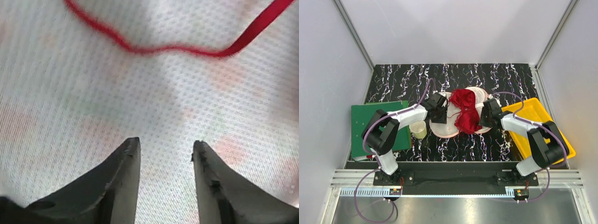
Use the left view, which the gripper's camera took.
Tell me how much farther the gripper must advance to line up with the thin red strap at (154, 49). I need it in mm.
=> Roughly 36 millimetres.
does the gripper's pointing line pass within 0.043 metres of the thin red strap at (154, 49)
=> Yes.
